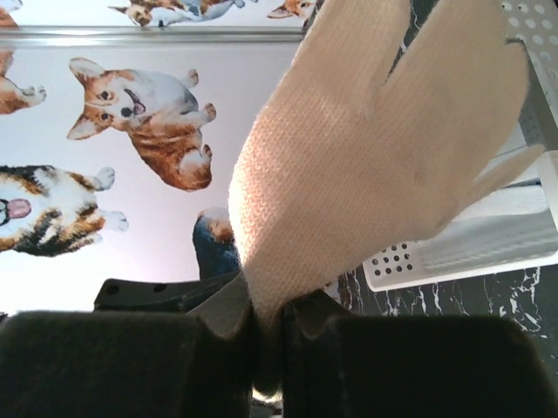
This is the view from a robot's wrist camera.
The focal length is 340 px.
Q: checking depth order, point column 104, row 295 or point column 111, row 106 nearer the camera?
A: point column 104, row 295
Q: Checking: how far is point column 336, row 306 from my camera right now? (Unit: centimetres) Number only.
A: 8.5
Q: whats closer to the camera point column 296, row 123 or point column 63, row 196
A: point column 296, row 123
